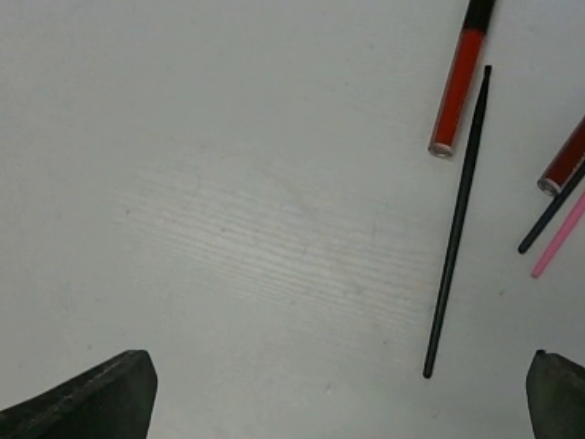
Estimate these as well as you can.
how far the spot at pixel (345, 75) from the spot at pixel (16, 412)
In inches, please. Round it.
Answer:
11 in.
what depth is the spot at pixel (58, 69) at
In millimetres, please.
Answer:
368 mm.
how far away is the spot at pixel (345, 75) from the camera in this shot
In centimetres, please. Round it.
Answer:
34 cm.
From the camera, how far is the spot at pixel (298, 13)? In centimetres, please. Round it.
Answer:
35 cm.
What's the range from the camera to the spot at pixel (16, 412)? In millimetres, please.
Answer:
104 mm.
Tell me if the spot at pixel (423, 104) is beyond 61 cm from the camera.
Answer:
No.
